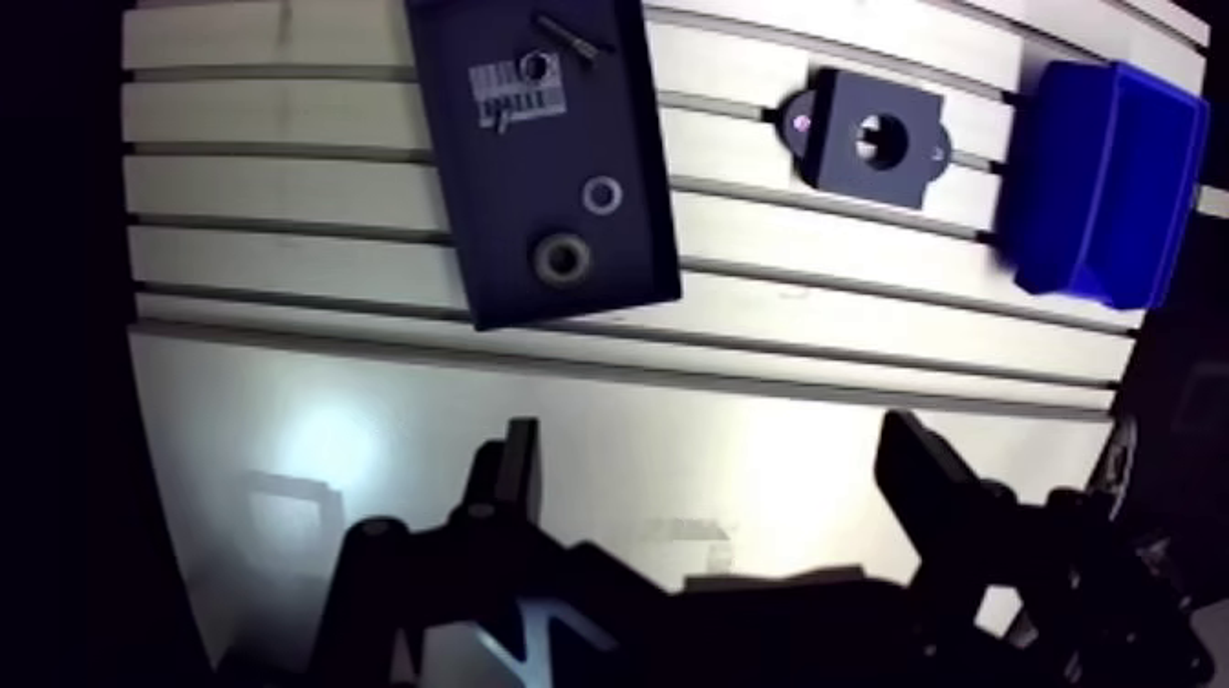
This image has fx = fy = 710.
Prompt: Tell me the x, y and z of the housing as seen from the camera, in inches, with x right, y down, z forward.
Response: 7.1, -5.2, 15.9

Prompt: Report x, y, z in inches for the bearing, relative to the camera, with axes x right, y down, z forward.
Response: -0.6, -2.2, 16.6

